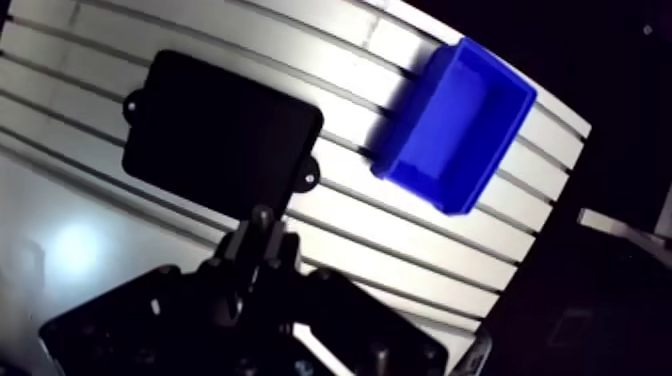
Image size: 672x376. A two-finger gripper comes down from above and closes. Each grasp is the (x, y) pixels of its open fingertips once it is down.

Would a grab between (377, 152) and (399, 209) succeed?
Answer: No

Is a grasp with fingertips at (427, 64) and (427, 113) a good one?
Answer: No

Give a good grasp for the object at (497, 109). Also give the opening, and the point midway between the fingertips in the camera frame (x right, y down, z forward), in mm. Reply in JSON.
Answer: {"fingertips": [[403, 86], [435, 119]], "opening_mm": 48, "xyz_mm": [89, -96, 373]}

